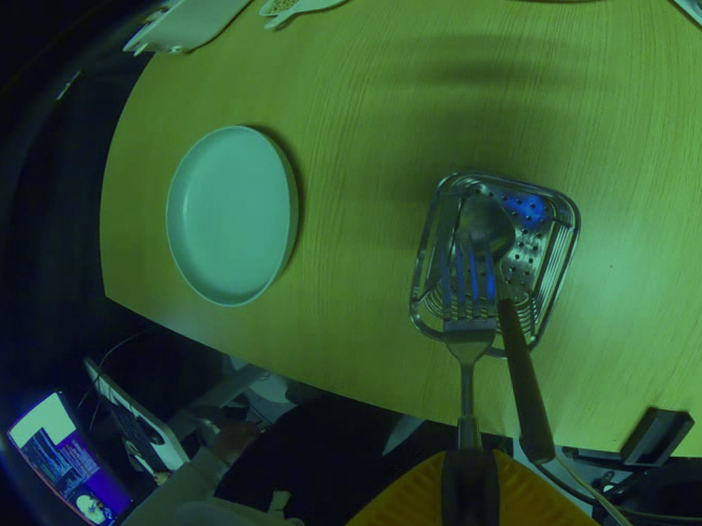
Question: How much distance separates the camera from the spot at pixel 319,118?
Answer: about 304 millimeters

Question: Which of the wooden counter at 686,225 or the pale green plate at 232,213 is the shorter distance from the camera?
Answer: the wooden counter

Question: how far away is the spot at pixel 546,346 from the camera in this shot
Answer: about 241 millimeters

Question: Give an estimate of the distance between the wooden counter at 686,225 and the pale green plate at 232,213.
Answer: about 427 millimeters

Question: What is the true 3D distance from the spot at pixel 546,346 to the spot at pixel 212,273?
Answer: about 368 millimeters

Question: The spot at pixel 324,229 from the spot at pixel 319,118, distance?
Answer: about 124 millimeters

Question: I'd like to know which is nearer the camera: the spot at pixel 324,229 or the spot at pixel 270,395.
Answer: the spot at pixel 324,229

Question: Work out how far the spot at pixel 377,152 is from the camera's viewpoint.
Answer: about 283 millimeters

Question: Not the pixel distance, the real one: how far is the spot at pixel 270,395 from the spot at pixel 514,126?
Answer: about 1690 millimeters

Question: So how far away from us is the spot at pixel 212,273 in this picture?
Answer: about 394 millimeters

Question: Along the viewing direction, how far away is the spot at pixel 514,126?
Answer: about 226 millimeters

